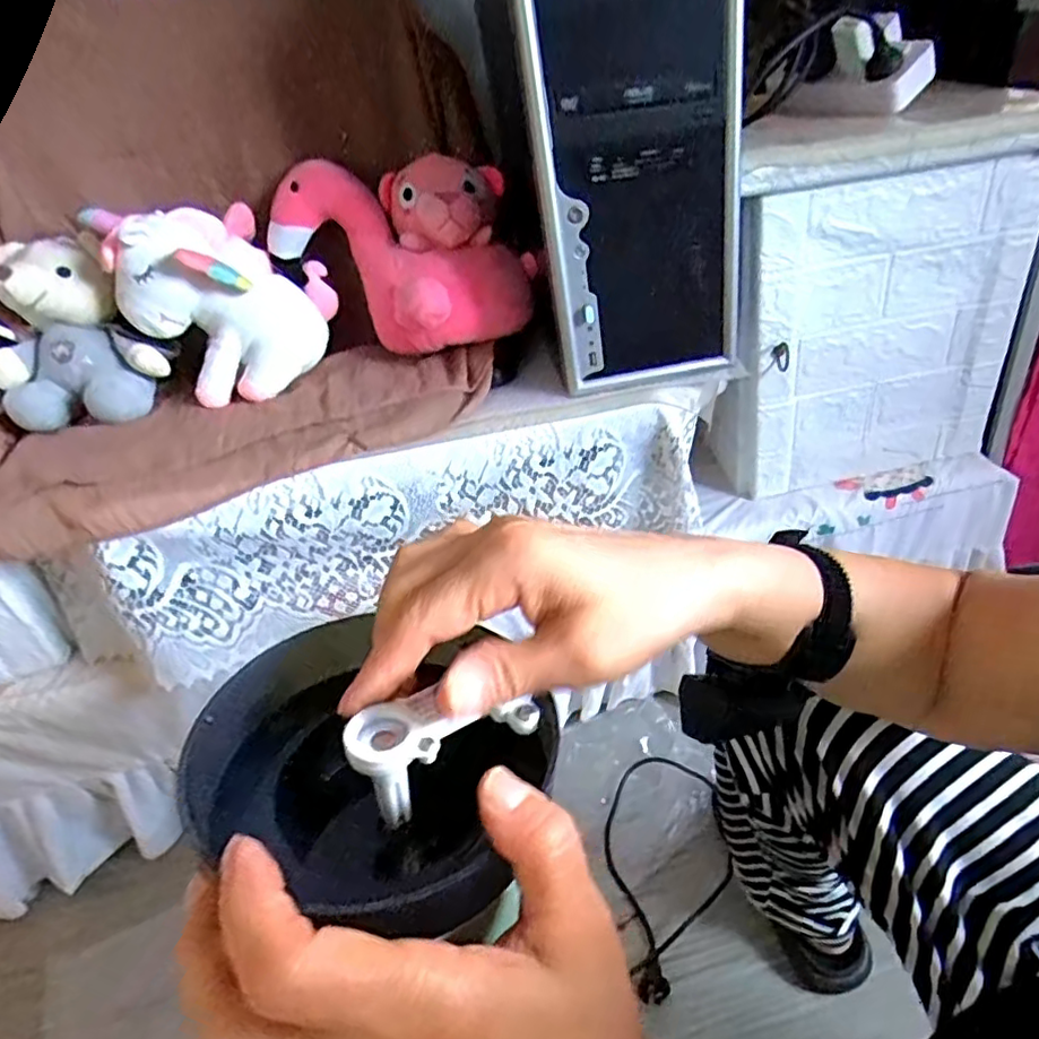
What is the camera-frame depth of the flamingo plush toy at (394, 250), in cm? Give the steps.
Opposite edges: (270, 255), (533, 255)
Real size across the line of sight ≈ 28.2 cm
Apparent size = 533 − 270 = 263 px
Focal length ≈ 670 px
Depth = focal length × real size / apparent size = 670 × 28.2 / 263 = 71.8 cm
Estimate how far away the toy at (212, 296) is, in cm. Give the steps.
Opposite edges: (114, 301), (338, 301)
Real size across the line of sight ≈ 23.3 cm
Apparent size = 338 − 114 = 224 px
Depth = focal length × real size / apparent size = 670 × 23.3 / 224 = 69.7 cm
